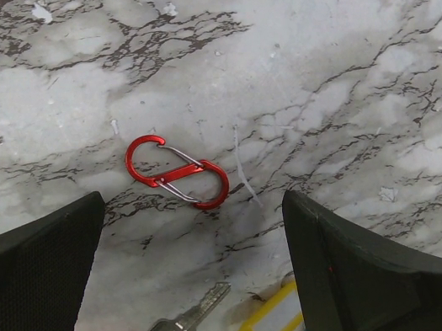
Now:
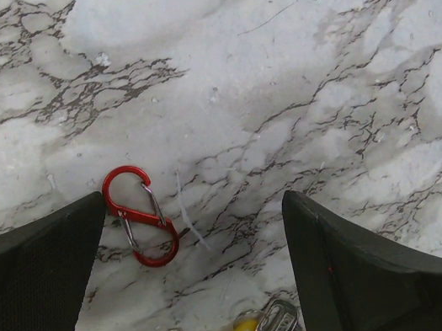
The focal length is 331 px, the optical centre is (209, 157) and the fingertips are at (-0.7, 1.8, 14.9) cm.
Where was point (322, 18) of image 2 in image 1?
out of view
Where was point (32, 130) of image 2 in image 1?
[99, 75]
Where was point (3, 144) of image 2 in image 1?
[72, 87]
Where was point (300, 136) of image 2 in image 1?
[358, 100]
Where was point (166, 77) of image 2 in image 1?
[230, 30]
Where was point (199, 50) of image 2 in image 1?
[264, 6]
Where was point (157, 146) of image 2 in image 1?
[217, 100]
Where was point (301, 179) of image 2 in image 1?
[356, 143]
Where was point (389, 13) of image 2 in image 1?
out of view
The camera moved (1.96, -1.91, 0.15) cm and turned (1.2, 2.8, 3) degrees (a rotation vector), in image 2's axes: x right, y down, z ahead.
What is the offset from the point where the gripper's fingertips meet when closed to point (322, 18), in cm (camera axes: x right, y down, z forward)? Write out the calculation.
Same point in image 1: out of view, so can't triangulate
Depth by eye ≈ 17.3 cm
Right of the camera = (x − centre x) × depth ÷ focal length = (322 − 209) × 17.3 ÷ 331 = 5.9 cm
Down from the camera = (y − centre y) × depth ÷ focal length = (18 − 157) × 17.3 ÷ 331 = -7.3 cm
Offset = (right, down, depth) − fingertips = (5.9, -7.3, 17.3) − (-0.7, 1.8, 14.9) = (6.6, -9.1, 2.4) cm
Would closing now pinch that exact spot? no
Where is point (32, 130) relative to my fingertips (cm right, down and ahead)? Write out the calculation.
Same point in image 1: (99, 75)
Lens distortion: small
Without the rotation = (99, 75) rotated by (-1.2, -2.8, -3) degrees = (77, 87)
Parallax in x = 77 − 32 = 45 px
Pixels from centre = 77 − 209 = -132 px
Depth = (focal length × move right − pixels from centre × move ahead) ÷ parallax = (331 × 1.96 − (-132) × 0.15) ÷ 45 = (648.76 − (-19.8)) ÷ 45 = 668.56 ÷ 45 = 14.9 cm
Right of the camera = (x − centre x) × depth ÷ focal length = (32 − 209) × 14.9 ÷ 331 = -8.0 cm
Down from the camera = (y − centre y) × depth ÷ focal length = (130 − 157) × 14.9 ÷ 331 = -1.2 cm
Offset = (right, down, depth) − fingertips = (-8.0, -1.2, 14.9) − (-0.7, 1.8, 14.9) = (-7.3, -3.0, 0.0) cm
Would closing now pinch that exact spot? no
